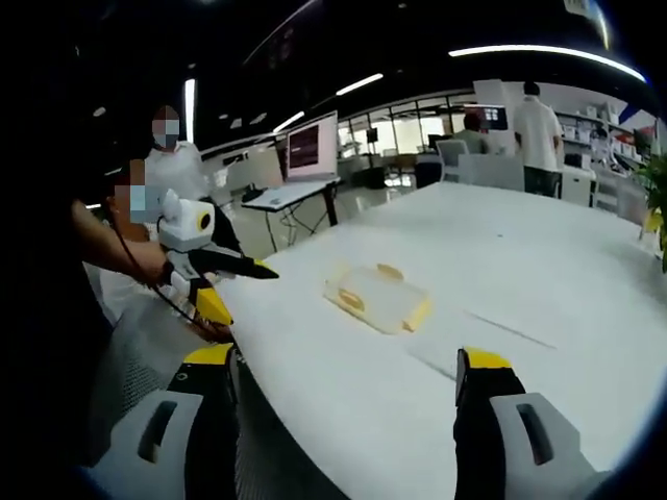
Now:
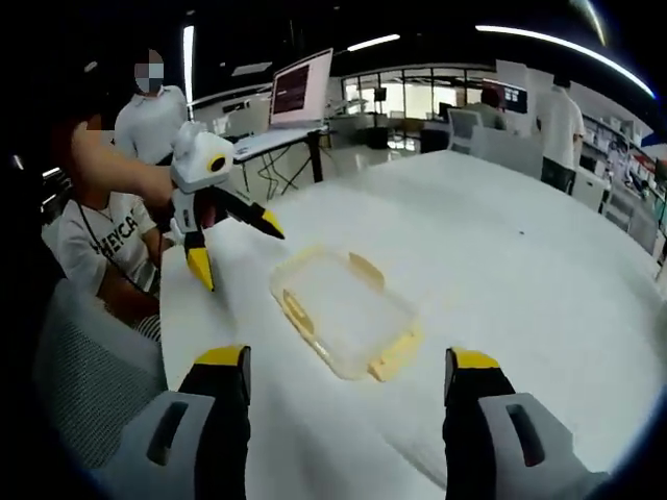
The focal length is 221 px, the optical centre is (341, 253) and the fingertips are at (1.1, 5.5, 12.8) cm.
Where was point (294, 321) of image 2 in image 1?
[346, 307]
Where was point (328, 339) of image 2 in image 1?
[373, 314]
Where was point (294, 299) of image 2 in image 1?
[349, 292]
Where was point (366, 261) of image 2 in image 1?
[390, 268]
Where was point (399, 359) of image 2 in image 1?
[422, 319]
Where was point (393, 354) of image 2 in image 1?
[417, 317]
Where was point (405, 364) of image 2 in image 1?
[427, 321]
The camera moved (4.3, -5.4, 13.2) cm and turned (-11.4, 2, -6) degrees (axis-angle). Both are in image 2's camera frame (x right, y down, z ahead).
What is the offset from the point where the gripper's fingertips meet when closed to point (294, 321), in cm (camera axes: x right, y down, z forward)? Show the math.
In image 1: (346, 307)
Lens distortion: small
Without the rotation = (346, 307) rotated by (11.4, -2, 6) degrees = (335, 262)
Disparity in y = 262 - 321 = -59 px
Pixels from centre = 262 - 253 = 9 px
Depth = (focal length * move down - pixels from centre * move ahead) / disparity = (221 * (-5.4) - 9 * 13.2) / (-59) = (-1193.4 - 118.8) / (-59) = -1312.2 / (-59) = 22.2 cm
Right of the camera: about -5.0 cm
Down from the camera: about 7.2 cm
Offset = (right, down, depth) - fingertips = (-5.0, 7.2, 22.2) - (1.1, 5.5, 12.8) = (-6.1, 1.7, 9.4) cm
Between the fingers? no
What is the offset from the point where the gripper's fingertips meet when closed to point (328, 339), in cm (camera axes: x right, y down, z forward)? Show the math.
In image 1: (373, 314)
Lens distortion: small
Without the rotation = (373, 314) rotated by (11.4, -2, 6) degrees = (360, 271)
Disparity in y = 271 - 339 = -68 px
Pixels from centre = 271 - 253 = 18 px
Depth = (focal length * move down - pixels from centre * move ahead) / disparity = (221 * (-5.4) - 18 * 13.2) / (-68) = (-1193.4 - 237.6) / (-68) = -1431 / (-68) = 21.0 cm
Right of the camera: about -1.3 cm
Down from the camera: about 8.6 cm
Offset = (right, down, depth) - fingertips = (-1.3, 8.6, 21.0) - (1.1, 5.5, 12.8) = (-2.4, 3.1, 8.2) cm
Between the fingers? no
